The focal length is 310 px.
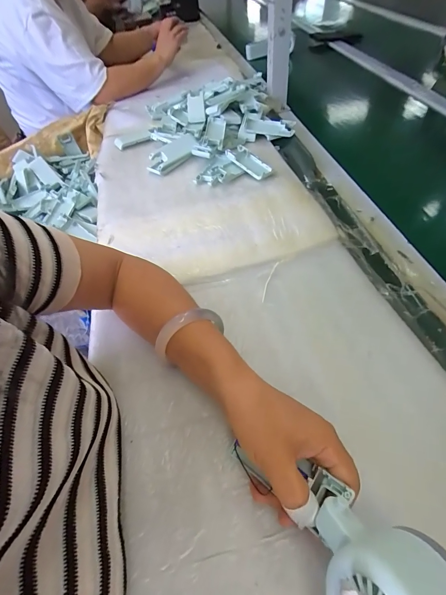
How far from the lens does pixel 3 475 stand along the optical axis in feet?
0.554

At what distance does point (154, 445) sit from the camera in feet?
0.957

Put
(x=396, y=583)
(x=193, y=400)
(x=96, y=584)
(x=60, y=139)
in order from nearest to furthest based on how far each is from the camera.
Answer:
(x=396, y=583) < (x=96, y=584) < (x=193, y=400) < (x=60, y=139)

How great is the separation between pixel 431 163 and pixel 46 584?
1.613 m

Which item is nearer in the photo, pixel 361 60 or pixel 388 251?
pixel 388 251

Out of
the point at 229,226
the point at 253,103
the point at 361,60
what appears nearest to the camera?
the point at 229,226

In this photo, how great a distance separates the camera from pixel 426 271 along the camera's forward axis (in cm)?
39.1

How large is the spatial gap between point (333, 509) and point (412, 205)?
5.617ft

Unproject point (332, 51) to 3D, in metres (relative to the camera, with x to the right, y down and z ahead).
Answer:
(0.390, -0.872, 1.091)

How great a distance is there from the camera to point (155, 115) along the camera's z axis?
76.9 centimetres

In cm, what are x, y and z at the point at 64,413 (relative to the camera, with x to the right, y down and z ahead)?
(-11.1, 8.2, 21.6)

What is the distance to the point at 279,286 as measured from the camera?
1.298 feet

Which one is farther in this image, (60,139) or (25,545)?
(60,139)

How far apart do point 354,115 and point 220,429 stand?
1.551 metres

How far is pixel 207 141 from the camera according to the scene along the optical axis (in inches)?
23.11

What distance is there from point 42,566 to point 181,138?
66.6 cm

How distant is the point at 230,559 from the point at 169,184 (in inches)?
21.76

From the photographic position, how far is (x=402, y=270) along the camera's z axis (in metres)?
0.401

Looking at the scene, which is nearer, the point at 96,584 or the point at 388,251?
the point at 96,584

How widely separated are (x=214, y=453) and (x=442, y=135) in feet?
4.323

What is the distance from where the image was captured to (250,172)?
0.556m

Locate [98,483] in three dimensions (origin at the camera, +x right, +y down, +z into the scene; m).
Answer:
(-0.096, 0.144, 0.237)

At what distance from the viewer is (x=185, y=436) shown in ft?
0.968
